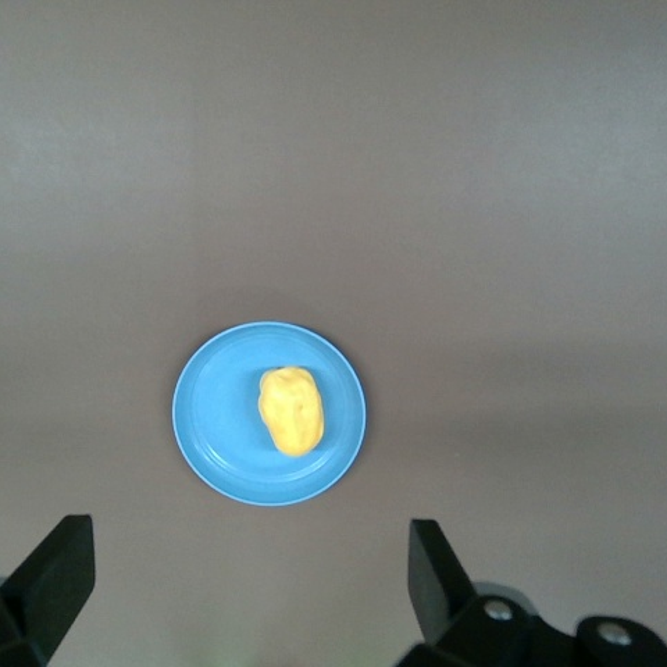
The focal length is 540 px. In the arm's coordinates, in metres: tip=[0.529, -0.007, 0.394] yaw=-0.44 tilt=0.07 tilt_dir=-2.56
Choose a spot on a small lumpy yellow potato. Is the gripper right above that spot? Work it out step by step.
Small lumpy yellow potato: at (289, 403)
Spot straight below the gripper: (290, 328)
Offset right in the image ~ -0.001 m
Offset up in the image ~ -0.067 m
Image right, in the arm's axes = (cos(yaw), sin(yaw)) = (cos(-0.44), sin(-0.44)) = (0.905, -0.426)
Image up, in the arm's axes = (-sin(yaw), cos(yaw)) = (0.426, 0.905)
Move = offset right * image right + offset up * image up = -0.001 * (0.905, -0.426) + (-0.067) * (0.426, 0.905) = (-0.029, -0.060) m
New position = tip + move = (0.529, -0.007) + (-0.029, -0.060) = (0.500, -0.067) m
Distance to move = sqrt((-0.029)**2 + (-0.060)**2) = 0.067 m
Lined up (within 0.02 m)? 0.067 >= 0.02, so no
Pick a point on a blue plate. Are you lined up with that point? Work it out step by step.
Blue plate: at (221, 431)
Spot straight below the gripper: (290, 328)
Offset right in the image ~ -0.074 m
Offset up in the image ~ -0.112 m
Image right, in the arm's axes = (cos(yaw), sin(yaw)) = (cos(-0.44), sin(-0.44)) = (0.905, -0.426)
Image up, in the arm's axes = (-sin(yaw), cos(yaw)) = (0.426, 0.905)
Move = offset right * image right + offset up * image up = -0.074 * (0.905, -0.426) + (-0.112) * (0.426, 0.905) = (-0.115, -0.070) m
New position = tip + move = (0.529, -0.007) + (-0.115, -0.070) = (0.414, -0.077) m
Distance to move = sqrt((-0.115)**2 + (-0.070)**2) = 0.135 m
Lined up (within 0.02 m)? 0.135 >= 0.02, so no
